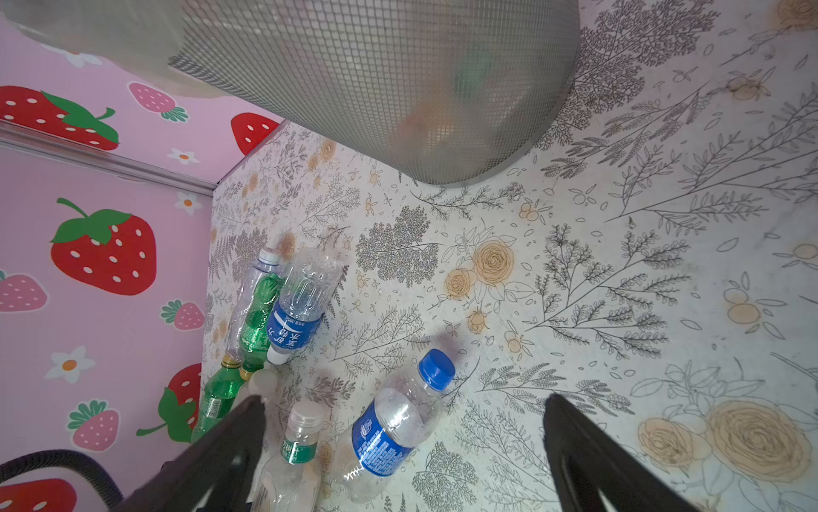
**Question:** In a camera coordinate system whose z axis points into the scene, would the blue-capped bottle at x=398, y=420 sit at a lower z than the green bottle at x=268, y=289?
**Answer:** yes

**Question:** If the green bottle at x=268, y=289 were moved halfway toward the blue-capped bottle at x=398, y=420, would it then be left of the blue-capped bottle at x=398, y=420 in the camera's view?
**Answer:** yes

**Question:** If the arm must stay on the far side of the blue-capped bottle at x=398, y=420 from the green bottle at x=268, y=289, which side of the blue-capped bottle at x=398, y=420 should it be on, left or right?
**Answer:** right

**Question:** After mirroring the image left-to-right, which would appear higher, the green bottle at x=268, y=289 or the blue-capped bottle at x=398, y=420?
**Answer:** the green bottle

